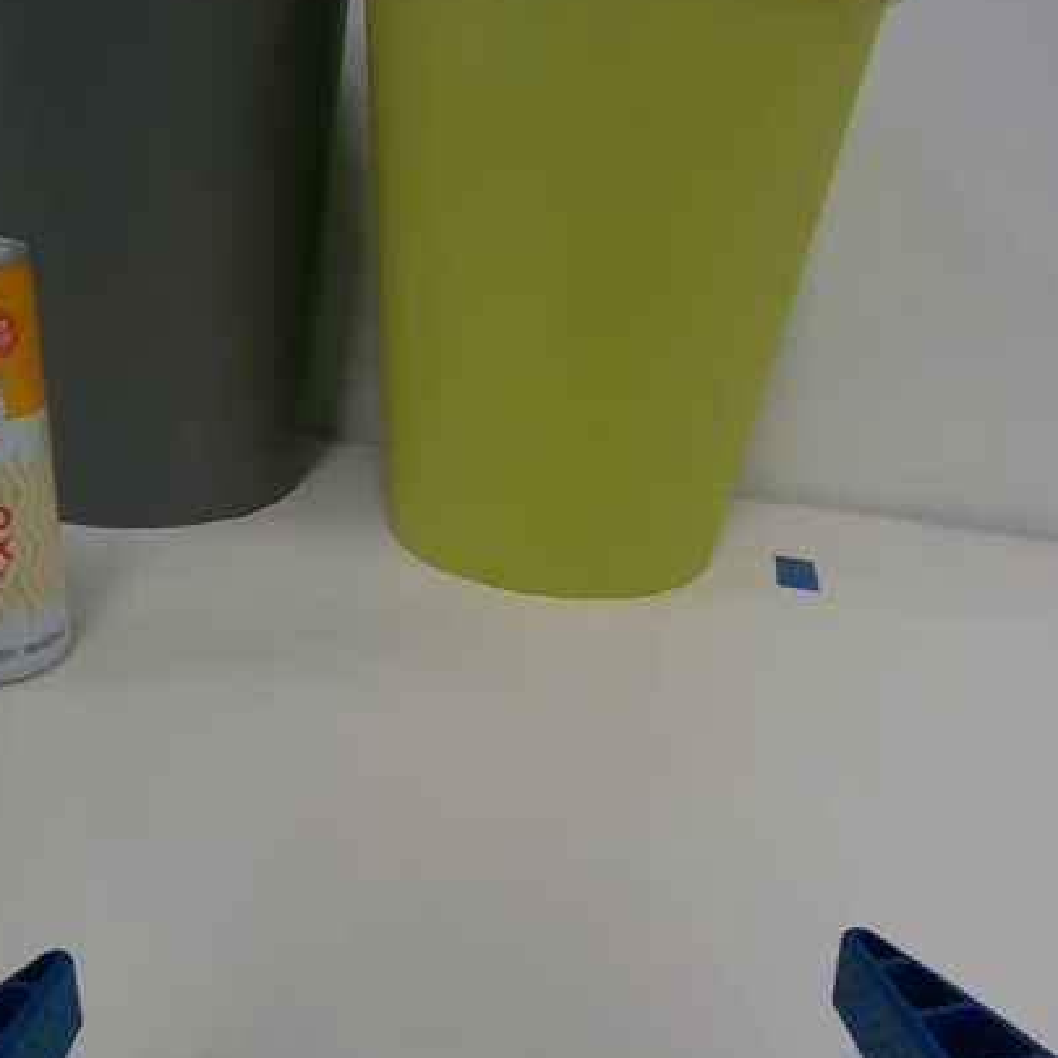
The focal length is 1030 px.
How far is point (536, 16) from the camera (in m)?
0.319
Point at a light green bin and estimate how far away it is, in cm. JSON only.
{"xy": [599, 257], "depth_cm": 35.9}
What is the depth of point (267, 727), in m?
0.331
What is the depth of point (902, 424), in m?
0.543
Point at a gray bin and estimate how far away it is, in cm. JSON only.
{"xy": [121, 215], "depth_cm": 38.7}
